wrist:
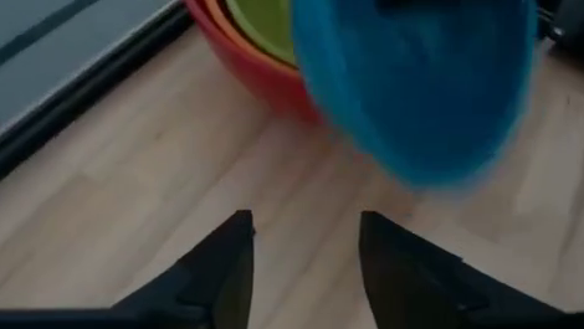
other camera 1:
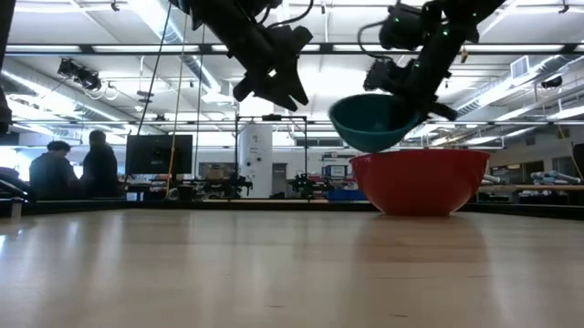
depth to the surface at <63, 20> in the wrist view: 1.47 m
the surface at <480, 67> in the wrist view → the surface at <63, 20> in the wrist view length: 1.66 m
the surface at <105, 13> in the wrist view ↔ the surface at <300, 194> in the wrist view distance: 1.52 m
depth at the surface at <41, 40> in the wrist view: 1.41 m
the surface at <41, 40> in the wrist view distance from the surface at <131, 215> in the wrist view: 1.45 m
